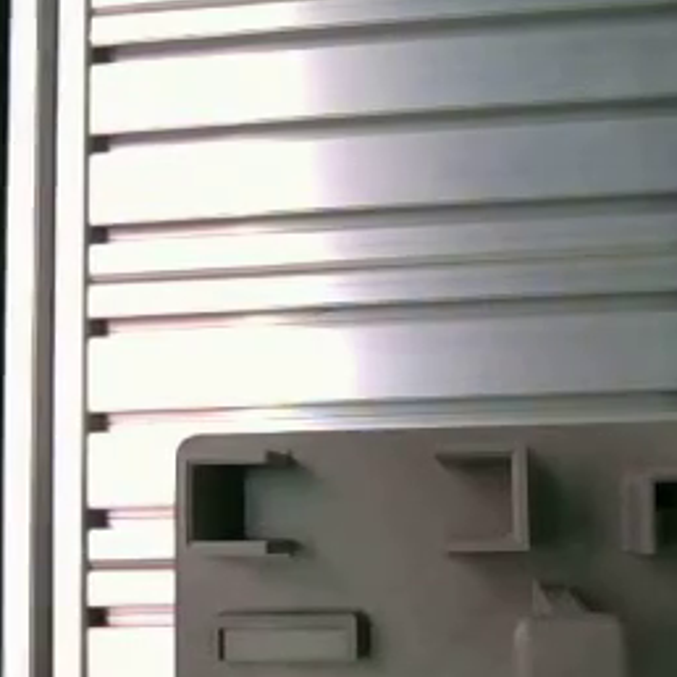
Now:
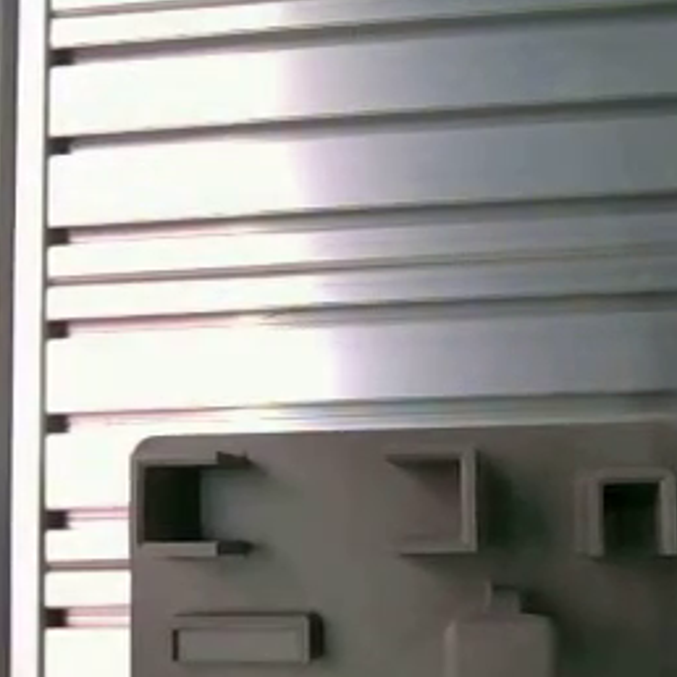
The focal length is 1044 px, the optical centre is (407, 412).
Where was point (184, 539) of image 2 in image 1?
[232, 538]
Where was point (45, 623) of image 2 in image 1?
[88, 622]
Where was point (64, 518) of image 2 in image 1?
[105, 517]
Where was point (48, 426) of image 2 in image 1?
[90, 425]
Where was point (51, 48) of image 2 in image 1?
[91, 46]
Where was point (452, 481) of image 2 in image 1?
[501, 480]
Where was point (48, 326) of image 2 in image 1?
[89, 324]
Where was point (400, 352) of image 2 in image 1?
[443, 351]
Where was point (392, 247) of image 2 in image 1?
[433, 246]
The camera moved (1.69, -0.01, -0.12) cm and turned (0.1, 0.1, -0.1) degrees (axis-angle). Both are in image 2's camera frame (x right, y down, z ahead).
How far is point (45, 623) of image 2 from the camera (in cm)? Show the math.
Match in image 1: (88, 622)
Lens distortion: small
Corrected for the turn = (88, 622) rotated by (-0.1, -0.1, 0.1) degrees = (86, 623)
Shift in x = 86 − 45 = 41 px
Pixels from centre = 86 − 407 = -321 px
Depth = (focal length × move right − pixels from centre × move ahead) / shift = (1044 × 1.69 − (-321) × (-0.12)) / 41 = (1764.36 − 38.52) / 41 = 1725.84 / 41 = 42.1 cm
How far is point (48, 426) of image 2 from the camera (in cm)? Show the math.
Match in image 1: (90, 425)
Lens distortion: small
Corrected for the turn = (90, 425) rotated by (-0.1, -0.1, 0.1) degrees = (88, 426)
Shift in x = 88 − 48 = 40 px
Pixels from centre = 88 − 407 = -319 px
Depth = (focal length × move right − pixels from centre × move ahead) / shift = (1044 × 1.69 − (-319) × (-0.12)) / 40 = (1764.36 − 38.28) / 40 = 1726.08 / 40 = 43.2 cm
